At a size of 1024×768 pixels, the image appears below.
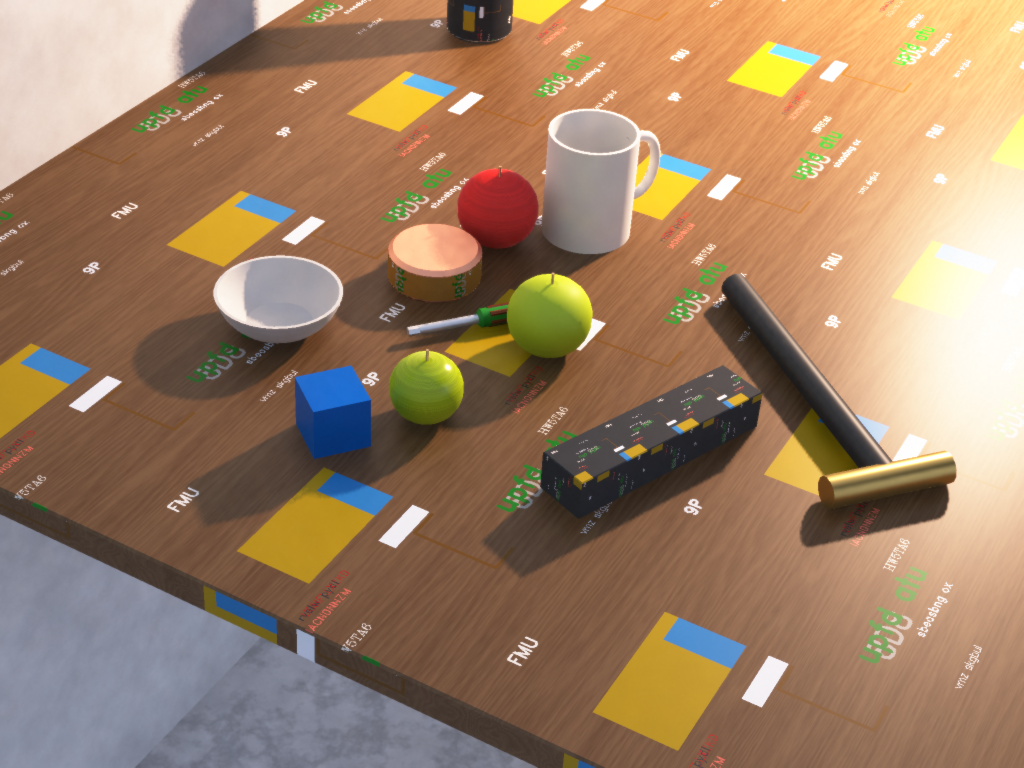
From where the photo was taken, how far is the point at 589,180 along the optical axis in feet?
5.416

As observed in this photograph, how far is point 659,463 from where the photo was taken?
143.6cm

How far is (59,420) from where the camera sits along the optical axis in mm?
1464

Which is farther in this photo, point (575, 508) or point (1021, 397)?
point (1021, 397)

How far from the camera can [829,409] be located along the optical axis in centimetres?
149.3

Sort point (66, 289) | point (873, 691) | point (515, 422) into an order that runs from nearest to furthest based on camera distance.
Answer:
point (873, 691) → point (515, 422) → point (66, 289)

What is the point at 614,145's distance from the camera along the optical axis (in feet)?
5.622

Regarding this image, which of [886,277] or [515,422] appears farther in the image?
[886,277]

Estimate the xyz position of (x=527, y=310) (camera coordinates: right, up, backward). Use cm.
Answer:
(1.3, 6.2, -152.6)

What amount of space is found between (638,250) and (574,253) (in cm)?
6.2

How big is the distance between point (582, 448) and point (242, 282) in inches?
14.61

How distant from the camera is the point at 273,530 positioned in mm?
1373

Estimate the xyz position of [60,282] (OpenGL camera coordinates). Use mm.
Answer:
(-403, 91, -1617)

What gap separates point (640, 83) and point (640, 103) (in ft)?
0.149

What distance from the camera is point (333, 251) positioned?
5.512 feet

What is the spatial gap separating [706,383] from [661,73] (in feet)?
2.008

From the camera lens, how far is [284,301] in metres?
1.604
